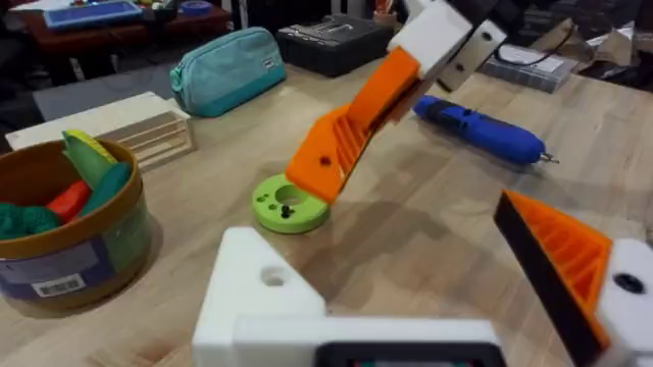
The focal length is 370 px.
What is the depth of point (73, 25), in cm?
122.9
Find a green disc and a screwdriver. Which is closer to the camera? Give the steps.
Green disc: at (291, 212), depth ≈ 39.8 cm
Screwdriver: at (488, 133), depth ≈ 52.3 cm
Comparison: 39.8 < 52.3
Closer: green disc
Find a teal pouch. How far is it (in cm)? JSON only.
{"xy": [230, 69], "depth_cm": 61.0}
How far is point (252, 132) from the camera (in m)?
0.570
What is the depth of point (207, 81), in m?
0.579
